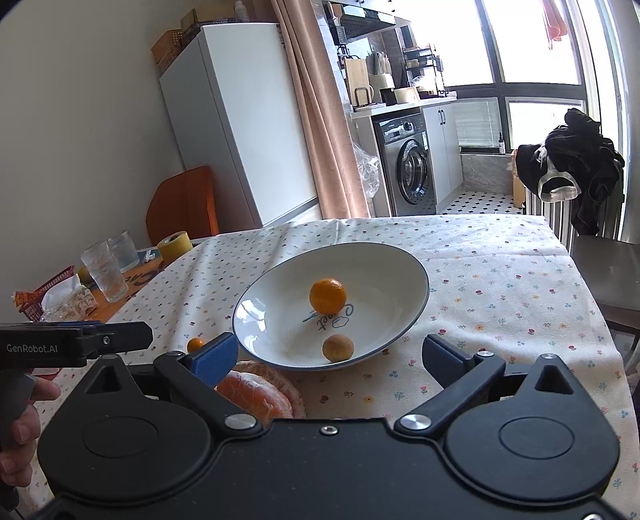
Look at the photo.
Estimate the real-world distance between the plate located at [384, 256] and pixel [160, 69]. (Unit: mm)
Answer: 1532 millimetres.
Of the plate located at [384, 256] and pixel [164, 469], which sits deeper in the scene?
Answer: The plate located at [384, 256].
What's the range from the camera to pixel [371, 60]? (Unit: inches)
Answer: 85.7 inches.
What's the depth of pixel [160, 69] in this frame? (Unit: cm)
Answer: 109.0 centimetres.
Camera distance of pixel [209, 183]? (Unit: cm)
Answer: 114.3 centimetres.
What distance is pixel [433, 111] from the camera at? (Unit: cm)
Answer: 200.0 centimetres.
